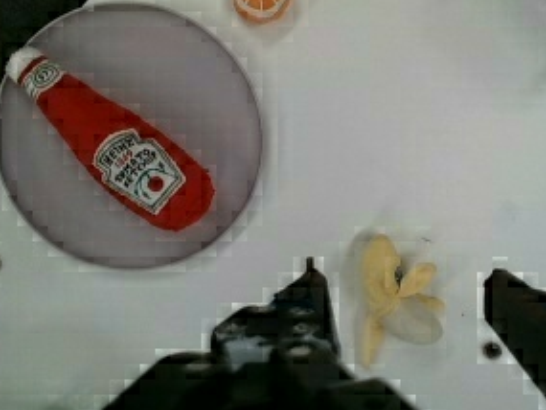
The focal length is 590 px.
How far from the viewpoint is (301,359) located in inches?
4.26

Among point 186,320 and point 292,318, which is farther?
point 186,320

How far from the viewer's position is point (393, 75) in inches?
22.32

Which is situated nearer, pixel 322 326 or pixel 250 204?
pixel 322 326

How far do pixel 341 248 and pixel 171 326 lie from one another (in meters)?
0.177

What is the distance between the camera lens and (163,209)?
0.513 m

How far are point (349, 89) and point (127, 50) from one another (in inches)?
8.45

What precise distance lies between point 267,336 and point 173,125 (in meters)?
0.464

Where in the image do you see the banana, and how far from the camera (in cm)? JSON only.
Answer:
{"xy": [391, 296], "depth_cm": 55.3}

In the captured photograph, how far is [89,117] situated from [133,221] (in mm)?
103

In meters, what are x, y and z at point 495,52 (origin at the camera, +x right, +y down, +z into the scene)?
(0.215, -0.147, 0.562)

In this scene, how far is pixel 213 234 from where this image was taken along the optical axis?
558 millimetres

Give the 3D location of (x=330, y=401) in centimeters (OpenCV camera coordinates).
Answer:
(0.8, 2.8, 8.6)

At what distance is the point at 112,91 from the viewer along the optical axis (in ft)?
1.840

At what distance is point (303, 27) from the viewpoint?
57.0cm

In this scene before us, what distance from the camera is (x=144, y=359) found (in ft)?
1.857

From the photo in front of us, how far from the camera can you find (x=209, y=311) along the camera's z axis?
56.6 cm
